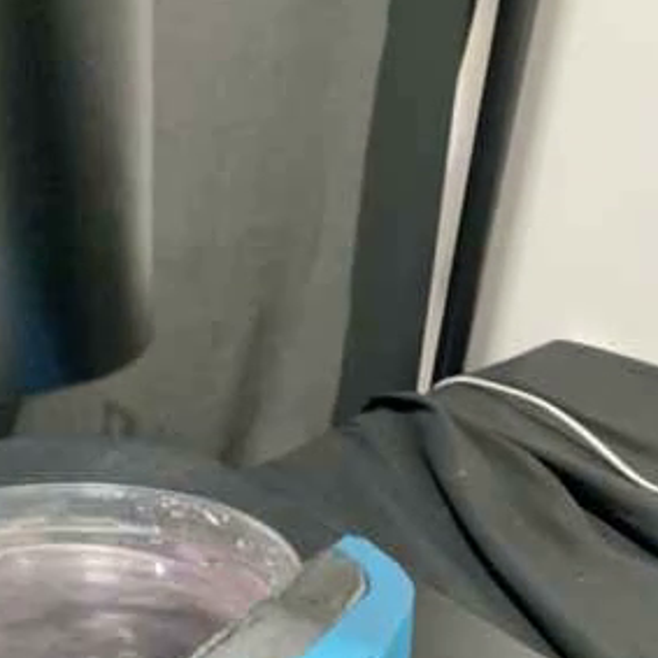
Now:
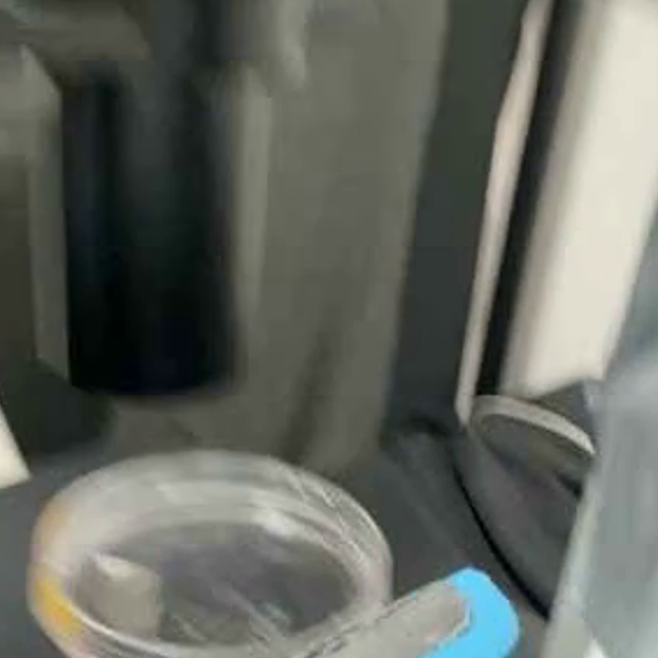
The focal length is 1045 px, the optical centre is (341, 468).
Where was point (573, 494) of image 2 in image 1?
[546, 469]
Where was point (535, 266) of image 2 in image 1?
[499, 222]
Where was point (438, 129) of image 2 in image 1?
[390, 67]
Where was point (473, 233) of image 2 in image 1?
[430, 187]
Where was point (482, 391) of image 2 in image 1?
[443, 371]
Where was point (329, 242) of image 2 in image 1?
[270, 196]
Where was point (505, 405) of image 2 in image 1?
[472, 377]
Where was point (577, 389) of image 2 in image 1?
[549, 357]
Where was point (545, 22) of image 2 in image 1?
out of view
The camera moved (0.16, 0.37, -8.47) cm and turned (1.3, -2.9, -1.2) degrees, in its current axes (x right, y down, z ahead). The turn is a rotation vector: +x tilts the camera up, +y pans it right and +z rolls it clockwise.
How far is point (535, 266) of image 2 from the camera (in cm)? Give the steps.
In image 1: (499, 222)
Lens distortion: small
Without the rotation = (499, 222) rotated by (-1.3, 2.9, 1.2) degrees = (558, 249)
Shift in x = 558 - 535 = 23 px
Pixels from centre = 558 - 341 = 217 px
Depth = (focal length * move right - pixels from centre * move ahead) / shift = (1045 * 0.16 - 217 * (-8.47)) / 23 = (167.2 - (-1837.99)) / 23 = 2005.19 / 23 = 87.2 cm
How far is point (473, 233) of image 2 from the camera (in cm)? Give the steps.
In image 1: (430, 187)
Lens distortion: small
Without the rotation = (430, 187) rotated by (-1.3, 2.9, 1.2) degrees = (489, 213)
Shift in y = 213 - 233 = -20 px
Pixels from centre = 213 - 468 = -255 px
Depth = (focal length * move down - pixels from centre * move ahead) / shift = (1045 * 0.37 - (-255) * (-8.47)) / (-20) = (386.65 - 2159.85) / (-20) = -1773.2 / (-20) = 88.7 cm
